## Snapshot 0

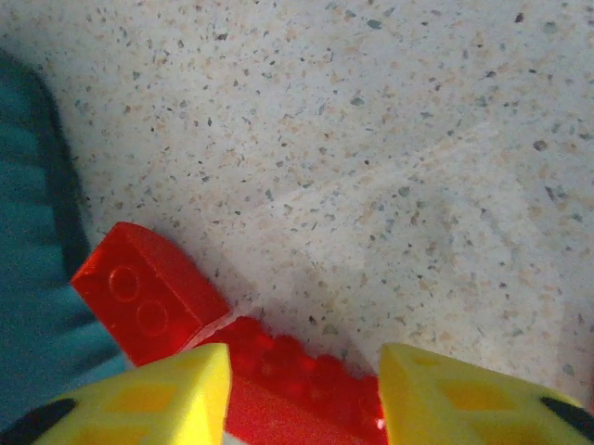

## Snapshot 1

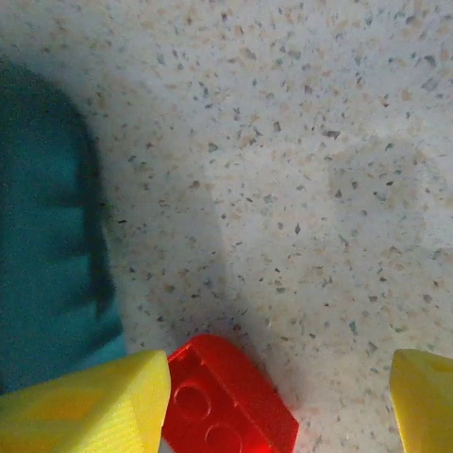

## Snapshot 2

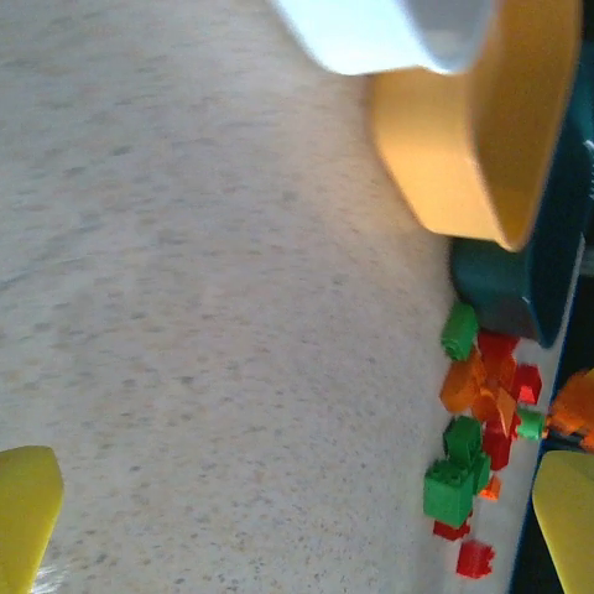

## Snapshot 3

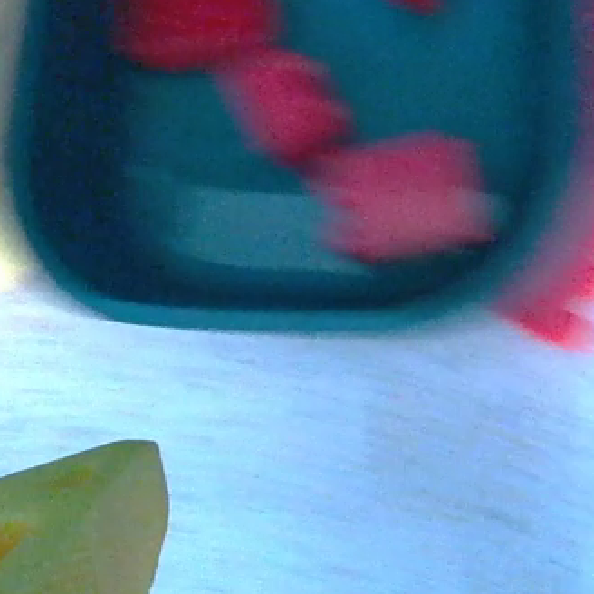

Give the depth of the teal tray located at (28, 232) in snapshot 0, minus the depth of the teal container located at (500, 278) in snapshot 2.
-9.7 inches
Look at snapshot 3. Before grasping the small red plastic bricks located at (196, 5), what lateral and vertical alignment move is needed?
Left 2.6 inches / up 1.1 inches
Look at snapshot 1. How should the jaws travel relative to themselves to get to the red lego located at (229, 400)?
Left 0.6 inches / down 1.0 inches / forward 0.4 inches
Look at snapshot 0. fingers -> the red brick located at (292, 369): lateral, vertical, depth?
Left 0.1 inches / down 0.8 inches / forward 0.7 inches
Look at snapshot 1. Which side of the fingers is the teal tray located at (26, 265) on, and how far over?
Left 2.5 inches
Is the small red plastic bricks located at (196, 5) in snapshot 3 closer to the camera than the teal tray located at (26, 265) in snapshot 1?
No
